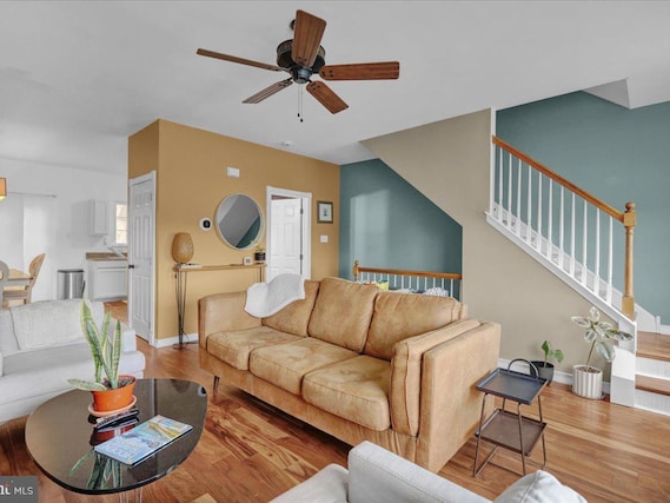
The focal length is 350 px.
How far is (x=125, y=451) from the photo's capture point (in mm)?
1254

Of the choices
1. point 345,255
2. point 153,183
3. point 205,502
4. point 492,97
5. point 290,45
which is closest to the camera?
point 205,502

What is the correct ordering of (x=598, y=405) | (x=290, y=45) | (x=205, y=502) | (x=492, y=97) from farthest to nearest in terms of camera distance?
(x=492, y=97)
(x=598, y=405)
(x=290, y=45)
(x=205, y=502)

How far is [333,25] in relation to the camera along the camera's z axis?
7.32ft

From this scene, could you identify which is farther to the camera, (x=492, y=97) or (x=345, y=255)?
(x=345, y=255)

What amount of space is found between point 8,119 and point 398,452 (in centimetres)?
525

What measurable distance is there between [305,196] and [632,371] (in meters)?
4.40

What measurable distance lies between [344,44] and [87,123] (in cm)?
336

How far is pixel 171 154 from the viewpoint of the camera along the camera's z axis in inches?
159

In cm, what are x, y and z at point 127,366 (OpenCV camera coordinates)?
(-139, 77, 235)

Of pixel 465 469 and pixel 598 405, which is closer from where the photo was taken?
pixel 465 469

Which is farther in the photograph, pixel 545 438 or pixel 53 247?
pixel 53 247

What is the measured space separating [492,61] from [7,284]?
18.4 ft

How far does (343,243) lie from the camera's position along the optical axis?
20.4 feet

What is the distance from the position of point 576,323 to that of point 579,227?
152 centimetres

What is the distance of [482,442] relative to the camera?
217 centimetres

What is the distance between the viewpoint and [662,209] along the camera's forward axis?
3524 millimetres

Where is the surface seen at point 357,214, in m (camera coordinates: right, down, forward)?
(0.38, -0.62, 5.99)

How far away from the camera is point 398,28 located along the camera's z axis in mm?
2275

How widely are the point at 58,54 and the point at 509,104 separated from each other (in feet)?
12.6

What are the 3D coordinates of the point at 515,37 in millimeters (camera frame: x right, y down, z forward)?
(1202, -1430, 2359)

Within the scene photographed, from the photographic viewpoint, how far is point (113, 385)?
1.50m

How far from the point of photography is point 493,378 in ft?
6.73
